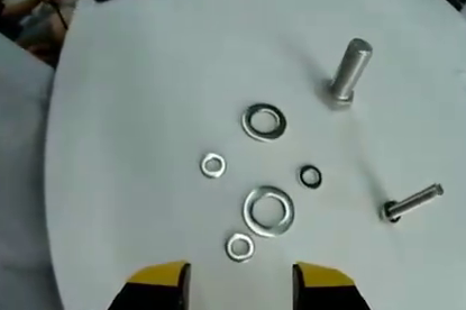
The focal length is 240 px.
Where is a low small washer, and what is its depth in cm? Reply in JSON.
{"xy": [237, 237], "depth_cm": 15.0}
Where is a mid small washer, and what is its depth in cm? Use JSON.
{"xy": [259, 108], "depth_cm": 19.2}
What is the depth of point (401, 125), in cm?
18.9
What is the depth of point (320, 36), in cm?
24.2
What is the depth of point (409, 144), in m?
0.180
